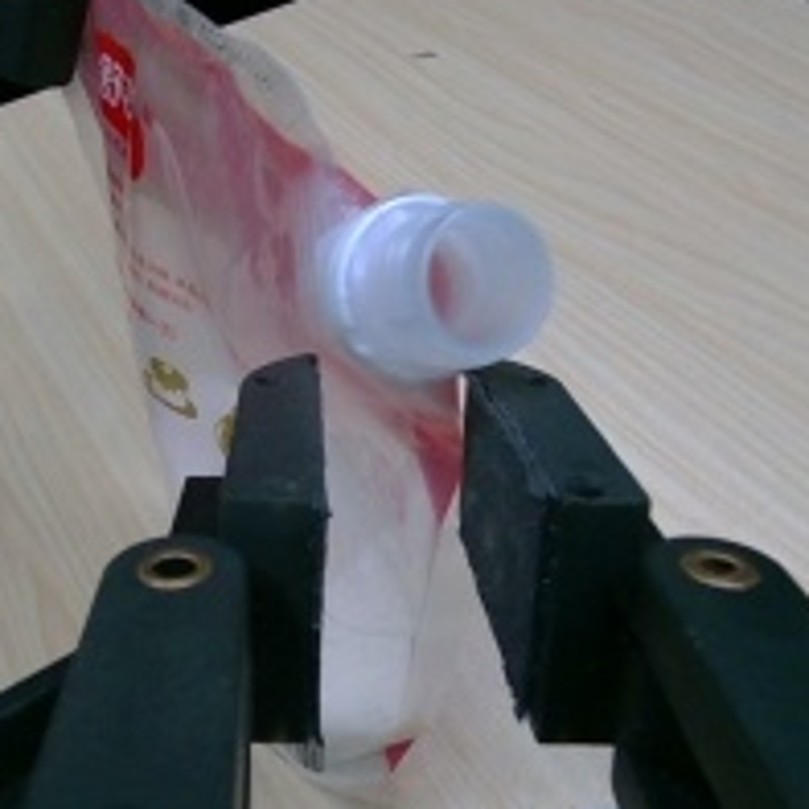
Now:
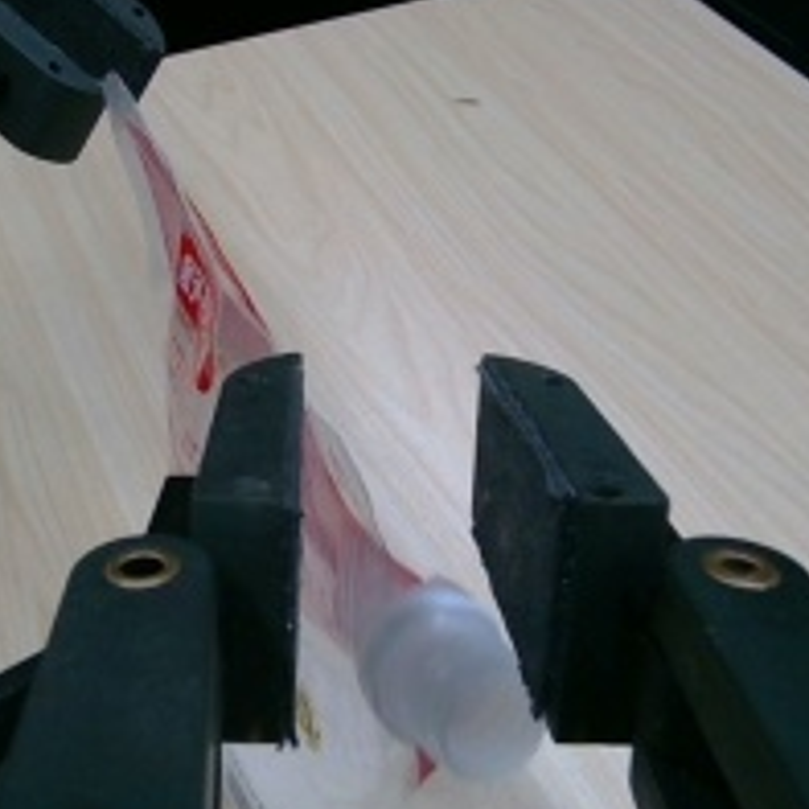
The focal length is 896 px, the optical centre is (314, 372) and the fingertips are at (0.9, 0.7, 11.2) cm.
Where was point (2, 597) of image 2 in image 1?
[10, 632]
